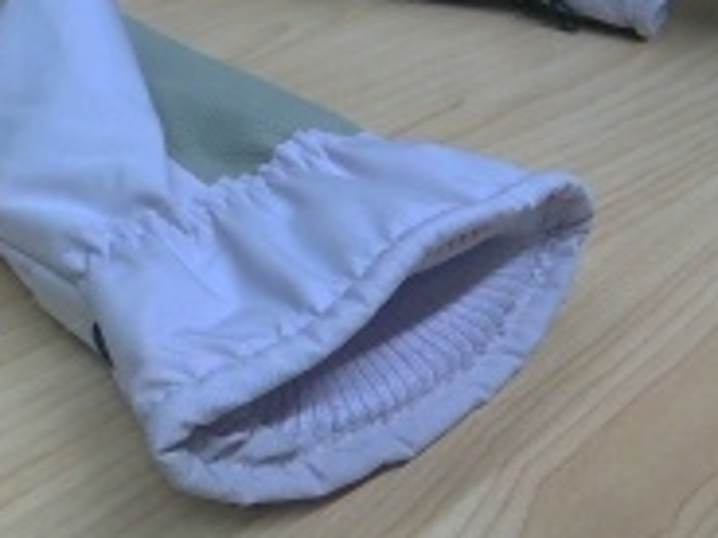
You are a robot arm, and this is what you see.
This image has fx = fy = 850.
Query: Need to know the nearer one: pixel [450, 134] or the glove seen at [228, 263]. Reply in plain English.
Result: That's the glove seen at [228, 263].
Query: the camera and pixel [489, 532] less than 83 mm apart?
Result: no
